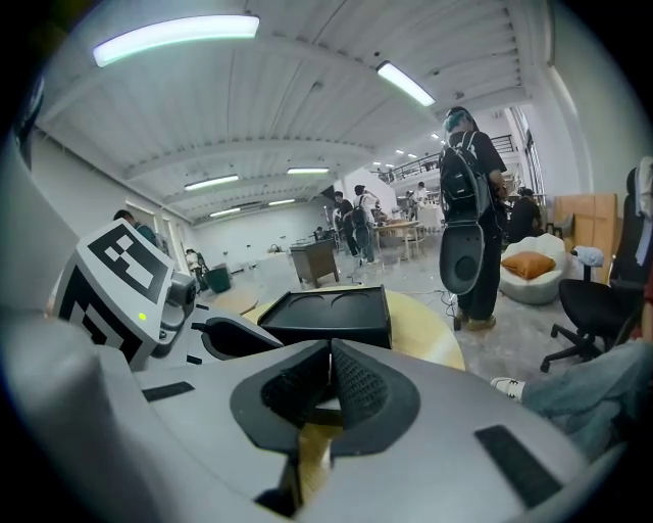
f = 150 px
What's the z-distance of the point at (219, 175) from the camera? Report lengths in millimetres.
Approximately 2895 mm.

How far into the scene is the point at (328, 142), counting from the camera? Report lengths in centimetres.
Approximately 296.2 cm.

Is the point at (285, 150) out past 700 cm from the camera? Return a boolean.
False

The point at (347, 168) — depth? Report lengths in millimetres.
Approximately 4352 mm.

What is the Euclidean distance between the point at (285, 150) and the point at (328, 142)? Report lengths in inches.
Approximately 38.5 in.

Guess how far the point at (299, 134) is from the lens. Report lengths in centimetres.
Approximately 244.7 cm.

